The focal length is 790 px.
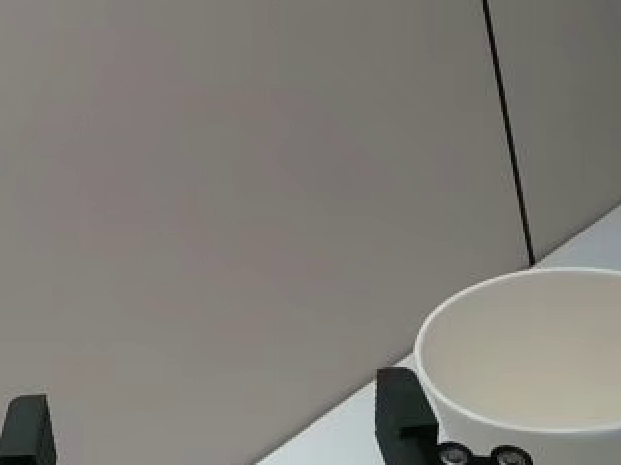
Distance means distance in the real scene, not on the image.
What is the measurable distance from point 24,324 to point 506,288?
0.19 metres

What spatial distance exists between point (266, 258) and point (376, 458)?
11.5 centimetres

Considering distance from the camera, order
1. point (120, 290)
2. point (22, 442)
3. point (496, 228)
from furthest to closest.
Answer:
1. point (496, 228)
2. point (120, 290)
3. point (22, 442)

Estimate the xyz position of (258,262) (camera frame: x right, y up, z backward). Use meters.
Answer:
(-0.027, -0.015, -0.399)

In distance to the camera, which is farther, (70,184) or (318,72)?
(318,72)

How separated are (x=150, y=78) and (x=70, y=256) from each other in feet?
0.28

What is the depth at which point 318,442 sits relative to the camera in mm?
433

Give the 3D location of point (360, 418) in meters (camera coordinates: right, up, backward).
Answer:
(0.025, -0.098, -0.443)

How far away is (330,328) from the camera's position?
43.7 centimetres

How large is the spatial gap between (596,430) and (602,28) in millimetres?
371

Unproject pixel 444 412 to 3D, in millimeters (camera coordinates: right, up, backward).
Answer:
(39, -53, -250)

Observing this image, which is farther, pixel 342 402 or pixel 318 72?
pixel 342 402

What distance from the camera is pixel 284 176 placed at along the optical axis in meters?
0.40

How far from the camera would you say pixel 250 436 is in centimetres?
41.9

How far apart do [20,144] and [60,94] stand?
0.088 ft

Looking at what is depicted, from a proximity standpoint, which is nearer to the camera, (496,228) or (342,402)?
(342,402)

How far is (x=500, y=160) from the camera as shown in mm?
496

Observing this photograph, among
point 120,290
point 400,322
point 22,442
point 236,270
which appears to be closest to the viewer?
point 22,442

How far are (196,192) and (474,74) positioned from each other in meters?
0.19

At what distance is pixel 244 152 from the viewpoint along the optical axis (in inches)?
14.96

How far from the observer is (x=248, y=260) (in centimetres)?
39.5

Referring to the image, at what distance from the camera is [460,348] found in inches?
11.60

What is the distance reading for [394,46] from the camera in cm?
42.6
